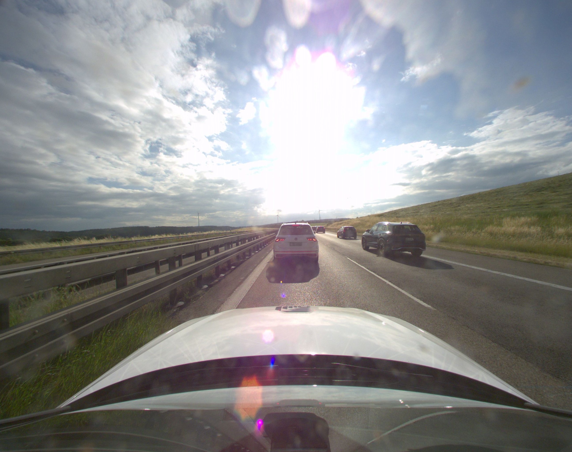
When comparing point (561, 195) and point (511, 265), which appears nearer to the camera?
point (511, 265)

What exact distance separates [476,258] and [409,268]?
15.1ft

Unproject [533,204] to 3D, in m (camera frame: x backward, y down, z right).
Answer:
(-30.80, -2.90, 34.99)

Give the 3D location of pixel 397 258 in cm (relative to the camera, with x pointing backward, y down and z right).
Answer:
(-957, 147, 483)

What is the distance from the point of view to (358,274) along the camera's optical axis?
21.3 ft

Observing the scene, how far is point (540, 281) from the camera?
219 inches

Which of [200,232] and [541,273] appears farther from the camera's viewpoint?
[200,232]

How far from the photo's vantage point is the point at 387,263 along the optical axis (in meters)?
8.38

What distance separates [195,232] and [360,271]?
112 ft

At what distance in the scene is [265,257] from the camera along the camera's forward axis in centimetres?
1035

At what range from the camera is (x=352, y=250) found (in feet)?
41.6

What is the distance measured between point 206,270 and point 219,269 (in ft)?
6.82

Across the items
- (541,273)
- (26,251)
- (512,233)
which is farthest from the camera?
(512,233)

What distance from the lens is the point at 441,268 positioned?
728 centimetres

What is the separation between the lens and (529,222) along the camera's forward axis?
60.9ft

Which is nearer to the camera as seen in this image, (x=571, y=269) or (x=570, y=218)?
(x=571, y=269)

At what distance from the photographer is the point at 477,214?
3361cm

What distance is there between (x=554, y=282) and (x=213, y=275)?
30.9 feet

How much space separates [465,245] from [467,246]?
840 millimetres

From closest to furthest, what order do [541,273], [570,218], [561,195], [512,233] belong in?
[541,273], [512,233], [570,218], [561,195]

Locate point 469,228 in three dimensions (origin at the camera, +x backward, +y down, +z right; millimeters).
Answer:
(-24100, 396, 20272)

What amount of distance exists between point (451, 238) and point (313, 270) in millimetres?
15603

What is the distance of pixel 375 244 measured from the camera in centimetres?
1142
